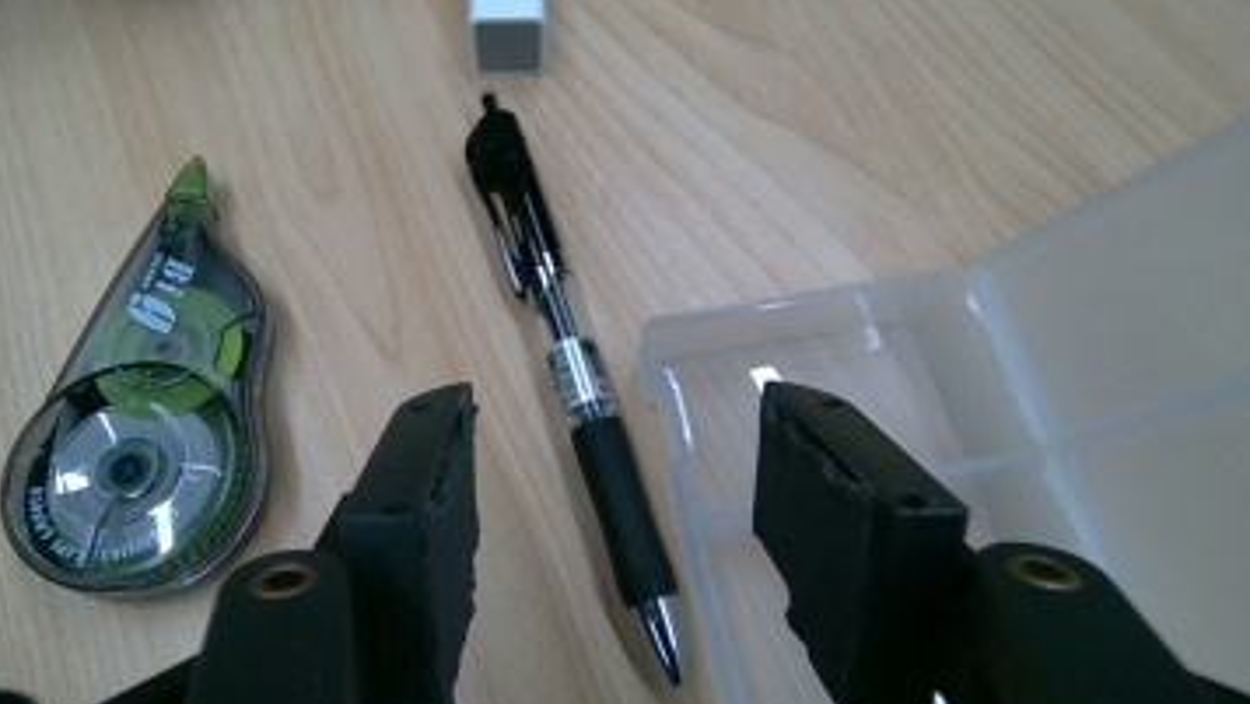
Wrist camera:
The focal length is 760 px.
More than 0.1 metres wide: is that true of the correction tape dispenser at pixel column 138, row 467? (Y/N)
N

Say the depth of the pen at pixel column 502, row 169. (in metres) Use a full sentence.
The distance from the camera to the pen at pixel column 502, row 169 is 0.185 metres.

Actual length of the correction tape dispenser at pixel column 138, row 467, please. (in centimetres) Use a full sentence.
The actual length of the correction tape dispenser at pixel column 138, row 467 is close to 7.0 centimetres.

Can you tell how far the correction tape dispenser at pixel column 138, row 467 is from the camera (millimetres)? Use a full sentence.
From the lens, the correction tape dispenser at pixel column 138, row 467 is about 150 millimetres away.

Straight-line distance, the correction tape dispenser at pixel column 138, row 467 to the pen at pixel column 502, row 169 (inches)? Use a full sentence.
The correction tape dispenser at pixel column 138, row 467 and the pen at pixel column 502, row 169 sit about 4.1 inches from each other.

